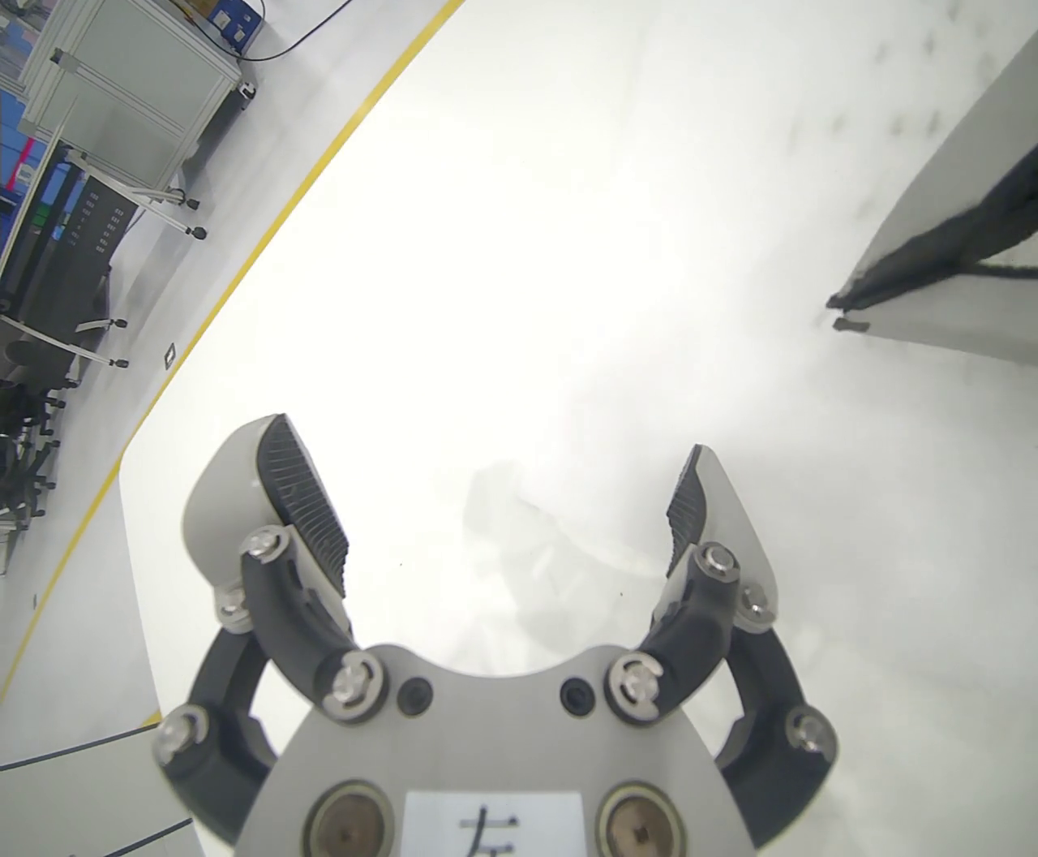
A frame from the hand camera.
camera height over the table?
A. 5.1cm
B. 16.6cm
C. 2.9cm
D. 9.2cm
B
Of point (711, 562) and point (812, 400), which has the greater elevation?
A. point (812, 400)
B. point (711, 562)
B
